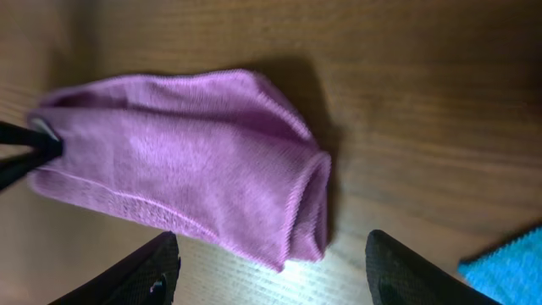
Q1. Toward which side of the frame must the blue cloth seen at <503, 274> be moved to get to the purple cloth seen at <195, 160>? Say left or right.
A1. Left.

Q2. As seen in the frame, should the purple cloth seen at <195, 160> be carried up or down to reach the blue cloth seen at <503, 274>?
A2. Down.

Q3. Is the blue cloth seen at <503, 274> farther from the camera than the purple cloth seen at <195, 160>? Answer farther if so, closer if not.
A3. Closer.

